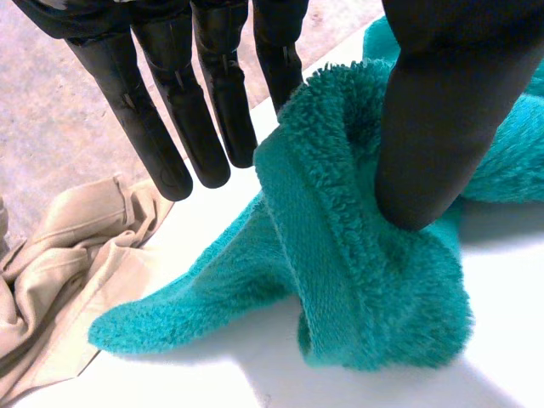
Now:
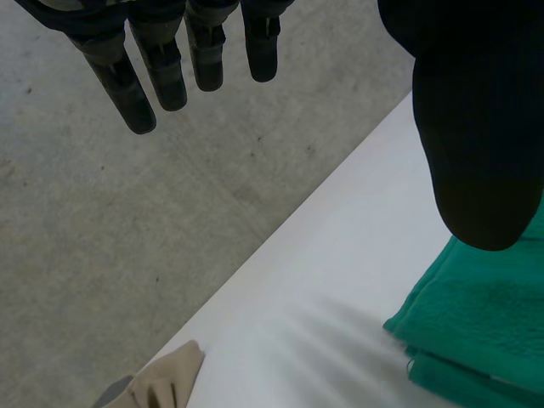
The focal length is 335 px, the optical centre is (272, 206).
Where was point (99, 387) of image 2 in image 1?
hidden
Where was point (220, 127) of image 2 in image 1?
out of view
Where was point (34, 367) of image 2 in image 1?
[14, 187]
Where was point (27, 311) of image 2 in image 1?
[5, 130]
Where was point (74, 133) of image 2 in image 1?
out of view
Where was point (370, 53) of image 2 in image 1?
out of view
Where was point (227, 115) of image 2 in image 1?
out of view
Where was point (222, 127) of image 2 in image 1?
out of view
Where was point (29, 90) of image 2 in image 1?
out of view
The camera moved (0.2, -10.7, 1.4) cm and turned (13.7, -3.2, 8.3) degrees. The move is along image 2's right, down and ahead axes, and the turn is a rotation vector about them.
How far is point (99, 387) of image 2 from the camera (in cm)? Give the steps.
In image 1: hidden, so can't triangulate
Estimated depth ≈ 59.4 cm
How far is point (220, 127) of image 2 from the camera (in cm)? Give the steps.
In image 1: out of view, so can't triangulate
Estimated depth ≈ 68.2 cm
